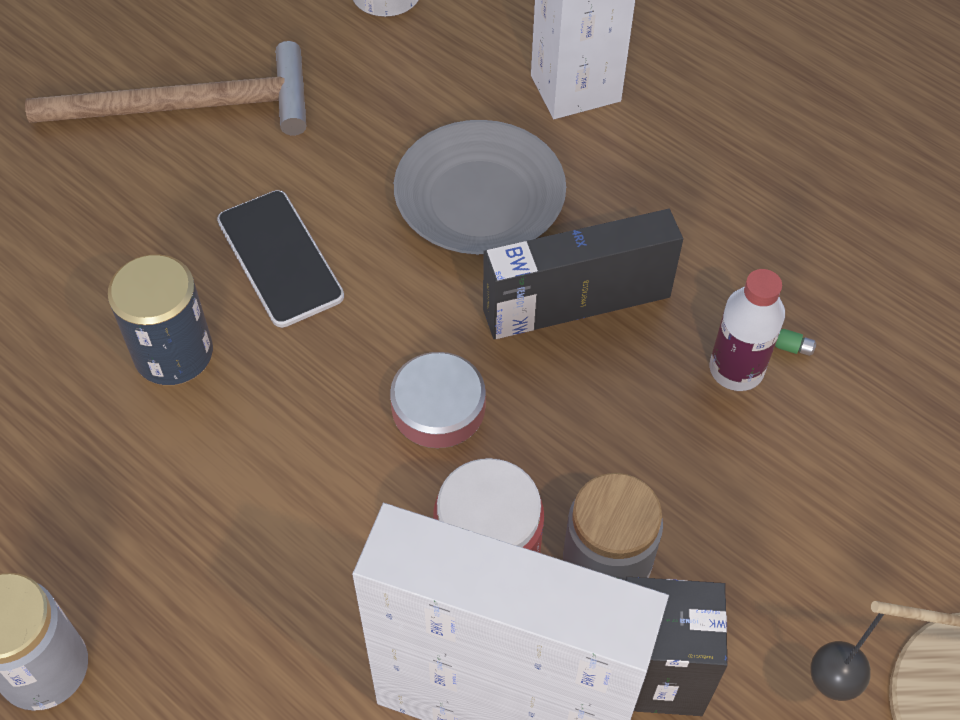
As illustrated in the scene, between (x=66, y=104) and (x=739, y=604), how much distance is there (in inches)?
33.05

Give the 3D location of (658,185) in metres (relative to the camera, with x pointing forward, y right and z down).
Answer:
(1.353, 0.182, -0.178)

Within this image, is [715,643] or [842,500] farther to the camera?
[842,500]

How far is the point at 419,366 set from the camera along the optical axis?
1.195 meters

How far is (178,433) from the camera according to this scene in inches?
47.13

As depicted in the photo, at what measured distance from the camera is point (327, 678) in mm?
1078

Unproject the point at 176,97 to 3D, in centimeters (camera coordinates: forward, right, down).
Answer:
(138.2, -31.6, -27.3)

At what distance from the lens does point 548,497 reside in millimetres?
1166

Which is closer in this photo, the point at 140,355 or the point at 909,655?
the point at 909,655

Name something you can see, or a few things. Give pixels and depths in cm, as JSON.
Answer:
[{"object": "jar", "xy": [614, 527], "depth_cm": 104.6}, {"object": "box", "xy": [580, 273], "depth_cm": 119.9}]

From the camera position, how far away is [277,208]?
4.343 ft

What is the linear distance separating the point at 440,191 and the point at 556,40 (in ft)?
0.617

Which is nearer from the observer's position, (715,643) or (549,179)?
(715,643)

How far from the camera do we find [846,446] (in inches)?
47.03

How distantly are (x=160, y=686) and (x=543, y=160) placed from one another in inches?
24.73

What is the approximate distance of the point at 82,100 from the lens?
1376 millimetres

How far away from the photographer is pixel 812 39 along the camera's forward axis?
146.4 cm

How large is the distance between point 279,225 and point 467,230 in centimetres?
18.6
